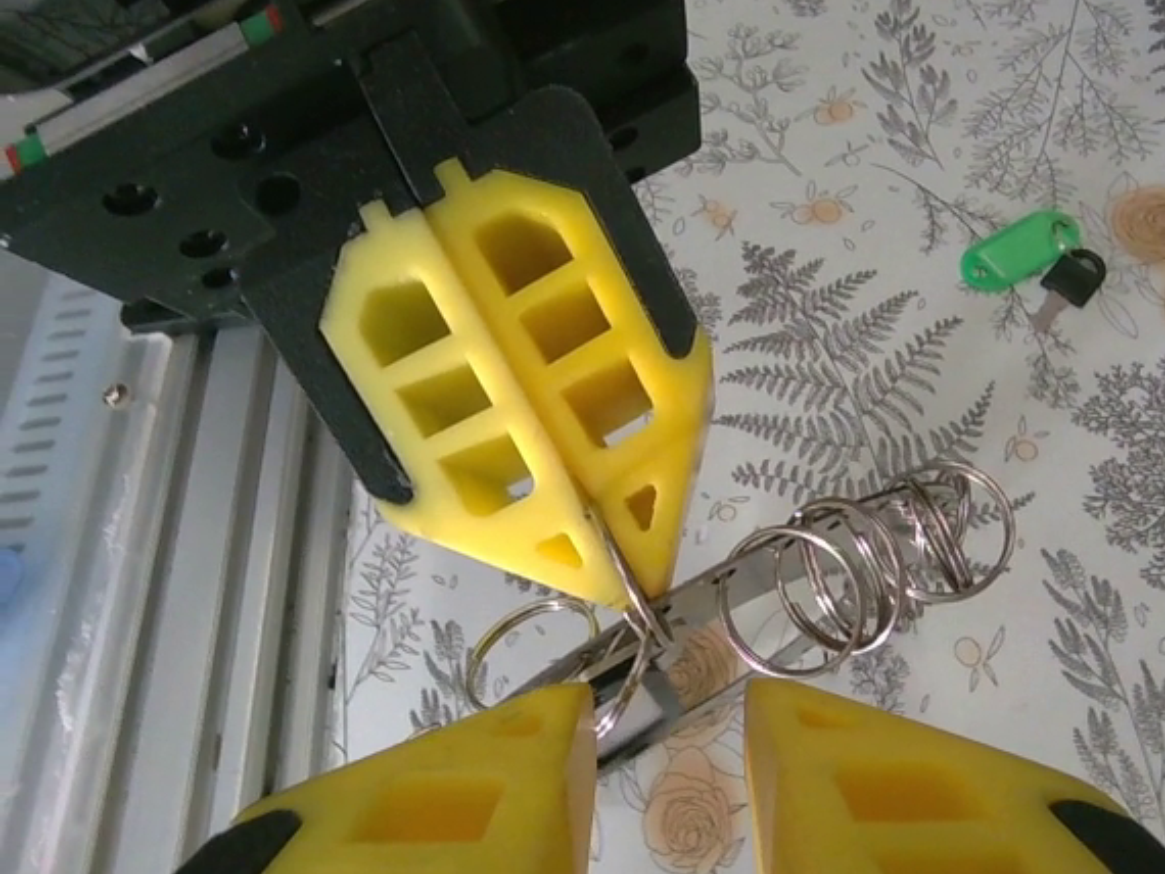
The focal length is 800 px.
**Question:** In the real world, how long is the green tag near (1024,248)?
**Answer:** The maximum extent of the green tag near (1024,248) is roughly 5 centimetres.

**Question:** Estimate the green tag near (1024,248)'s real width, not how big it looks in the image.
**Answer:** For the green tag near (1024,248), the width is 2 centimetres.

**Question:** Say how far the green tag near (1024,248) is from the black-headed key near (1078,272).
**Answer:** The vector from the green tag near (1024,248) to the black-headed key near (1078,272) has a length of 2 centimetres.

